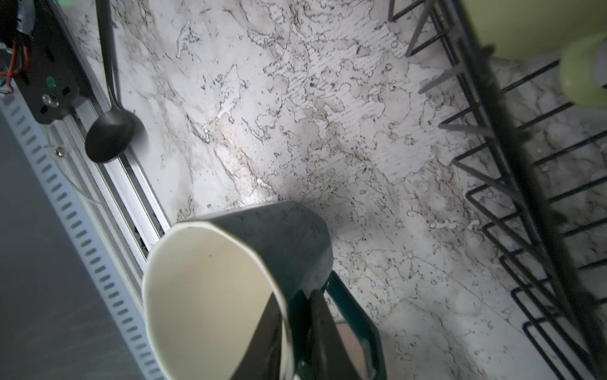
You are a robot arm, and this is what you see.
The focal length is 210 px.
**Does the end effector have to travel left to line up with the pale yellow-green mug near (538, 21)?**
No

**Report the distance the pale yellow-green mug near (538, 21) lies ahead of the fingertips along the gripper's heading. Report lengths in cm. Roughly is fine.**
7

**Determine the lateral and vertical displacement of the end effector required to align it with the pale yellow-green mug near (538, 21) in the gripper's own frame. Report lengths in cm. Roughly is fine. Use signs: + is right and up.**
[12, 11]

